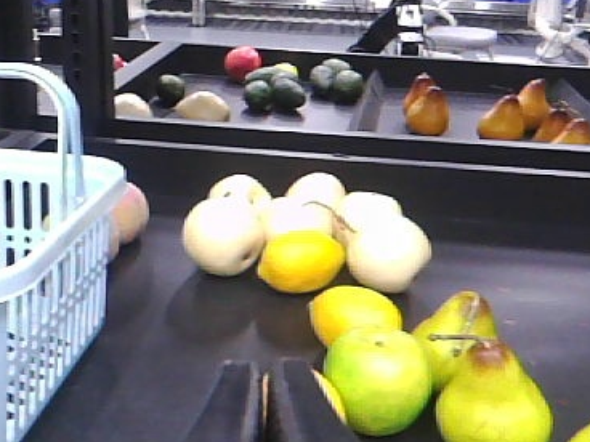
Estimate depth: point (257, 329). Give it in centimetres. Write numbers in words. Seventy-three centimetres
Need the camera-distance difference: point (189, 281) minus point (483, 319). Give it in centimetres. Write numbers in words. Twenty centimetres
Tell me how far into the scene point (441, 215) sits, measured from the camera. Give it in centimetres. Write numbers in words. One hundred five centimetres
